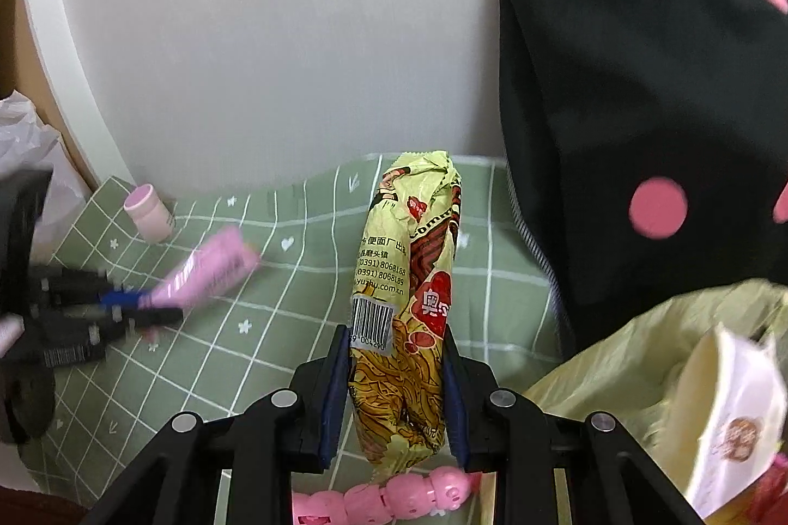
A point further along the ray from the pink wrapper located at (206, 273) past the yellow snack wrapper located at (408, 289) lies on which side of the yellow snack wrapper located at (408, 289), left or right?

Right.

Suppose the image is cut down the middle and the two halves trade places. Would the part of the pale green trash bag located at (626, 376) then sit in the right-hand half?

No.

If someone who confuses left with right were asked to point at the object on the left here, which would they point at, the pink wrapper located at (206, 273) or the yellow snack wrapper located at (408, 289)?

The yellow snack wrapper.

Does the right side of the frame lie nearer to the pale green trash bag located at (626, 376) than the left side does?

Yes.

